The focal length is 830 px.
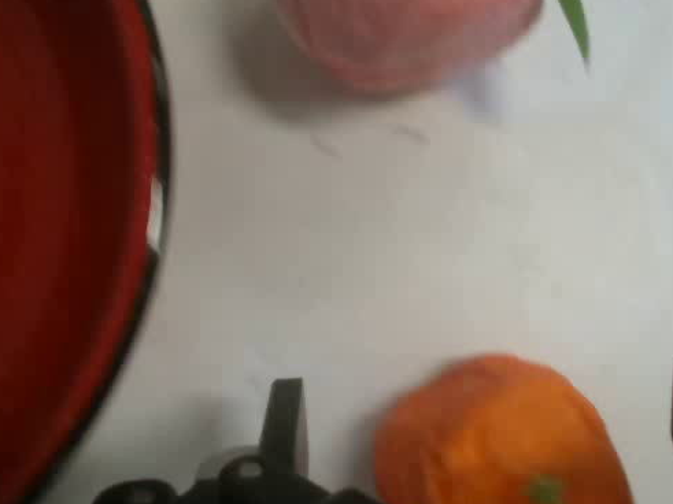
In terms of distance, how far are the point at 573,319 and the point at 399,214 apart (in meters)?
0.058

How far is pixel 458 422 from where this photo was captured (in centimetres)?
19.6

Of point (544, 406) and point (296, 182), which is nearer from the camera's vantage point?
point (544, 406)

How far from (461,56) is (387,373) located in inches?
3.43

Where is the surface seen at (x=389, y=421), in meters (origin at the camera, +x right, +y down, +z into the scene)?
(0.014, 0.045, 0.221)

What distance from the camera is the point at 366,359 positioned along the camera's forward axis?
0.229 m

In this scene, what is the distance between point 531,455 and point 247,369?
0.257 feet

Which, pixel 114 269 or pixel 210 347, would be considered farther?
pixel 210 347

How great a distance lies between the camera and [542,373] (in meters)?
0.207

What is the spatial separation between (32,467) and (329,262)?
0.306 feet

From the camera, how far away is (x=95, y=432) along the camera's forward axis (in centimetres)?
21.9

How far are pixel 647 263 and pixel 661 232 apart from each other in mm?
10

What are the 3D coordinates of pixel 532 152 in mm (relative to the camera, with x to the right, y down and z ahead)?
(57, -29, 241)

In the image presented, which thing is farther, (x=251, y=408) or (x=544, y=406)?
(x=251, y=408)

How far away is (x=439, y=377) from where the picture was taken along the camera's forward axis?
0.231 metres

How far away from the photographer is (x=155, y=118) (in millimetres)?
197

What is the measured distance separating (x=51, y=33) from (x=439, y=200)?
114mm

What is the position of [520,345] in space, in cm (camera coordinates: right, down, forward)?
(5.2, 2.7, 23.5)

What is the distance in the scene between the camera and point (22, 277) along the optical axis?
214 millimetres

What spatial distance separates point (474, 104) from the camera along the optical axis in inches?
9.49

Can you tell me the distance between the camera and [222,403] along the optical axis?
223 millimetres
